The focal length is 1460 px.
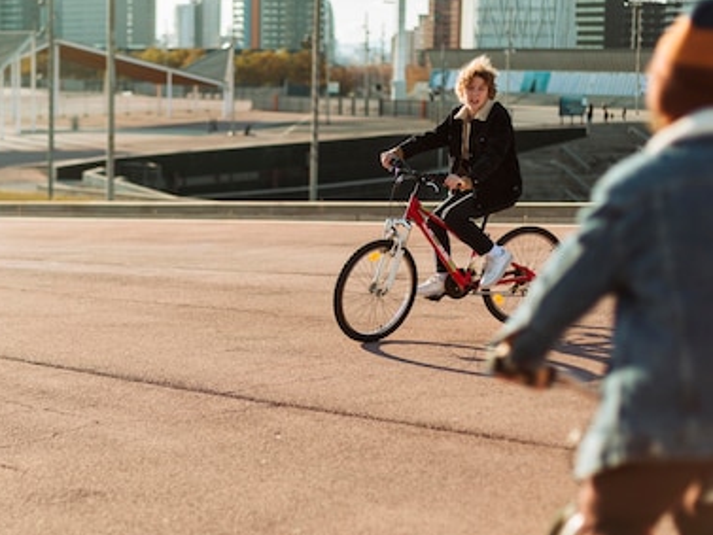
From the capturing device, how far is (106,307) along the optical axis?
38.1ft

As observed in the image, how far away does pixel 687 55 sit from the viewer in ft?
9.67

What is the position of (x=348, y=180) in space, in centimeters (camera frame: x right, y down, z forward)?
(-33, -381, 6381)

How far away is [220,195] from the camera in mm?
59401

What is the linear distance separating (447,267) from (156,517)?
4293 mm

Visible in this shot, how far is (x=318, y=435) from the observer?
278 inches

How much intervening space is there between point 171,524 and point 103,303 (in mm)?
6381

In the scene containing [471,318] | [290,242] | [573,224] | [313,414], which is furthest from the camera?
[573,224]

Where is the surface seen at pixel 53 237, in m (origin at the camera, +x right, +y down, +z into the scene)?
(-4.03, -0.40, 19.25)

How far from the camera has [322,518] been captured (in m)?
5.71

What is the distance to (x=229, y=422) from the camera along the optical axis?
7381 mm

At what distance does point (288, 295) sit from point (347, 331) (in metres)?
2.51

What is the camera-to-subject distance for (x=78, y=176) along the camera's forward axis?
174 ft

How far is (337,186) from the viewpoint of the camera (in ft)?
207

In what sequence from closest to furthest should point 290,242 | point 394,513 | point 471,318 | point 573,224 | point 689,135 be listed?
point 689,135 → point 394,513 → point 471,318 → point 290,242 → point 573,224

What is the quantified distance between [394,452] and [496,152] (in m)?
3.27

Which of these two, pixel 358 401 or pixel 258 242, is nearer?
pixel 358 401

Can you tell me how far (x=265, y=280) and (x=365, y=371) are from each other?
4.62 meters

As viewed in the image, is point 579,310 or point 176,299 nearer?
point 579,310

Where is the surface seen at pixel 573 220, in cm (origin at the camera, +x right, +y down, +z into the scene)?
(339, -74, 2293)

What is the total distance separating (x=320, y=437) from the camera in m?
7.03

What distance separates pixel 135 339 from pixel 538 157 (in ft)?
209

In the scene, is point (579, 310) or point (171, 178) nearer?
point (579, 310)
